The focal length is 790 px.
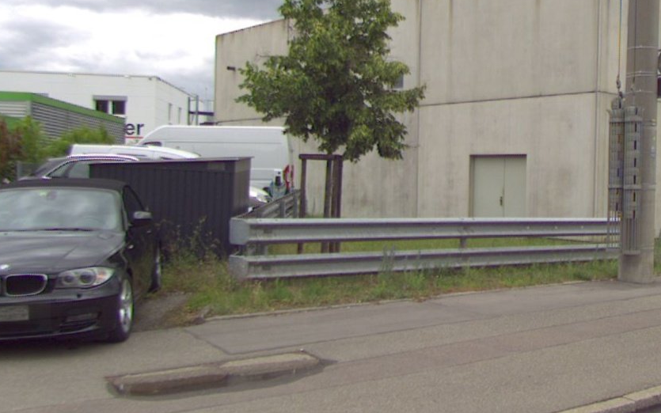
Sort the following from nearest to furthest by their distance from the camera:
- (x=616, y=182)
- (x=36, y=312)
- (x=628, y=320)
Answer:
(x=36, y=312) < (x=628, y=320) < (x=616, y=182)

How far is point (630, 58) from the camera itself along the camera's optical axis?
37.4 feet

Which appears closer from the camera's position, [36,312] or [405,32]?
[36,312]

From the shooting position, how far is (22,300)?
6.82 m

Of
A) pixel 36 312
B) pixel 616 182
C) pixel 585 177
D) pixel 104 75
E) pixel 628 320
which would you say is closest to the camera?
pixel 36 312

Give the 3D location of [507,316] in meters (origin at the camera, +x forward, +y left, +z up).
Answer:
(8.51, -1.95, -1.17)

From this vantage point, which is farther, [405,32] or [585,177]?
[405,32]

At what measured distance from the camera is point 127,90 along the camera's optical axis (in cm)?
5057

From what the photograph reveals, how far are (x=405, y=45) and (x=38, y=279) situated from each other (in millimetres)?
19323

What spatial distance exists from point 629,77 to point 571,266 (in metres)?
2.95

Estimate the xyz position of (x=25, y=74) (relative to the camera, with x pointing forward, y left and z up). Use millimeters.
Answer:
(50688, 17947, 7619)

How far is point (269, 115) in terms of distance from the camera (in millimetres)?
12257

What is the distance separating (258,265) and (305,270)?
0.62m

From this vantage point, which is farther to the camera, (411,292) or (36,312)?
(411,292)

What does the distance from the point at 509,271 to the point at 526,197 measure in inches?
391

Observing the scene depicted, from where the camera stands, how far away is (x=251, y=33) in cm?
3269

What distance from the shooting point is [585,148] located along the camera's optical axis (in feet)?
62.9

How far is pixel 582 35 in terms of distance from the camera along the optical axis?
19.2 meters

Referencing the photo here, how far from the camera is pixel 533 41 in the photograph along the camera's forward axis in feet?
67.3

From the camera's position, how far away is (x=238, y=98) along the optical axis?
40.5 ft

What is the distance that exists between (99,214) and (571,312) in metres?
5.43

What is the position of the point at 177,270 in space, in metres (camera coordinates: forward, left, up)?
(11.00, 1.99, -0.82)

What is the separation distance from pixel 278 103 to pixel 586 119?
9.88 m
